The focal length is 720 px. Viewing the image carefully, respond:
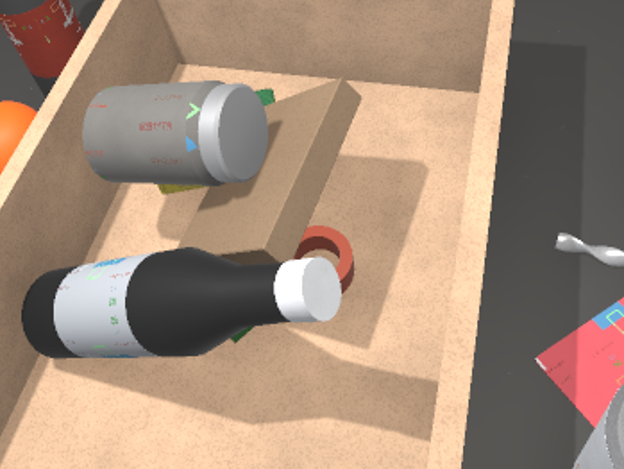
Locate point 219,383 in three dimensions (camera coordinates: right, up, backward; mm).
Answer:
(-62, -96, -490)

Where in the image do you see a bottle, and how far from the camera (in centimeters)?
[170,303], 38.5 centimeters

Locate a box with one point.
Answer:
(279, 183)

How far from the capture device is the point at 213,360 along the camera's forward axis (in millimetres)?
498

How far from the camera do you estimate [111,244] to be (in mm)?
553

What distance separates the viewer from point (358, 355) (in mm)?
490

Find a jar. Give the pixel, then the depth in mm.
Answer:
(176, 133), 415 mm

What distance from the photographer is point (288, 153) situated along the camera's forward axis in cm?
44.0

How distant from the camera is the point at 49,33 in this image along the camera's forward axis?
1.855 ft

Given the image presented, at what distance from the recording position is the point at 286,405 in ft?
1.57

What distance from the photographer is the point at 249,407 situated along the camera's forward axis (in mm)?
480

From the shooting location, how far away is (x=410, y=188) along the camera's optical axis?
1.805 feet

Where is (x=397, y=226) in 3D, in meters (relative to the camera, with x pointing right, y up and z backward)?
(0.061, 0.007, -0.535)
